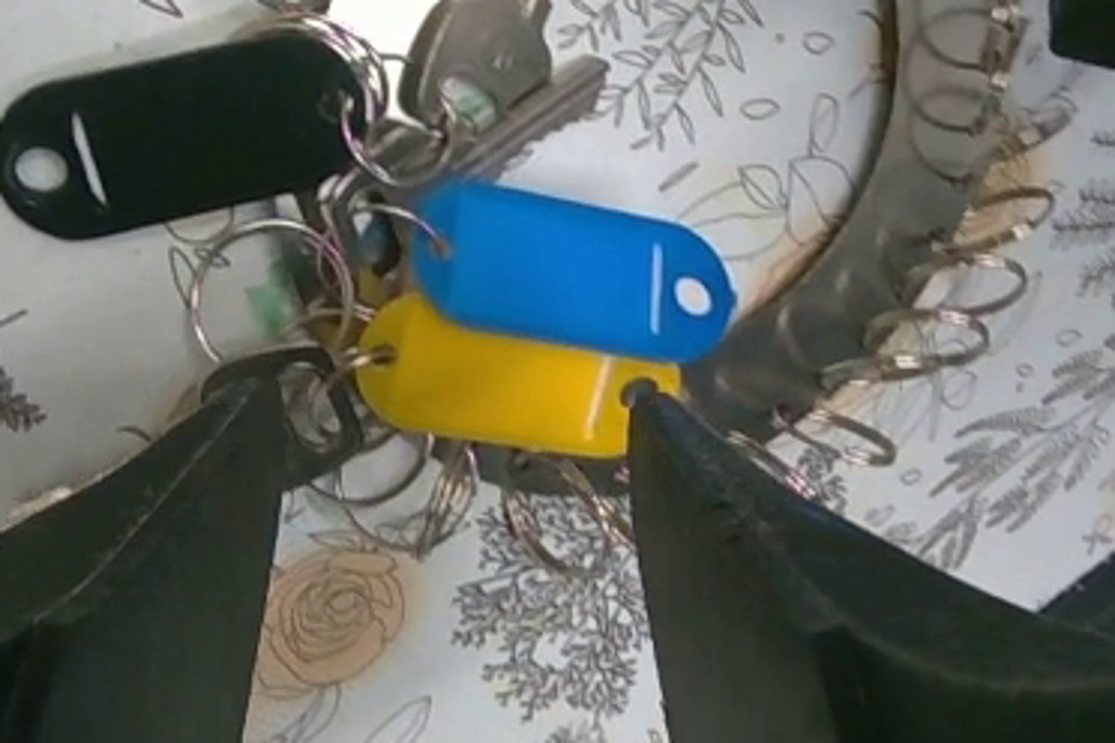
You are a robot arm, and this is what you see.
Suppose the yellow tag at pixel [457, 381] and the black tag at pixel [217, 127] trade spots. Would the yellow tag at pixel [457, 381] then be the one farther left in the image? Answer: yes
If you sort the blue tag at pixel [517, 262] and the black tag at pixel [217, 127] by negative x ascending, which is at index 0, the blue tag at pixel [517, 262] or the black tag at pixel [217, 127]? Answer: the blue tag
Pulling a blind down over this picture from the top, which disappears first: the silver key at pixel [481, 37] or the blue tag at pixel [517, 262]? Answer: the silver key
If a level laser beam moves downward across the image from its top, which of the yellow tag at pixel [457, 381] or the silver key at pixel [481, 37] does it cross first? Answer: the silver key
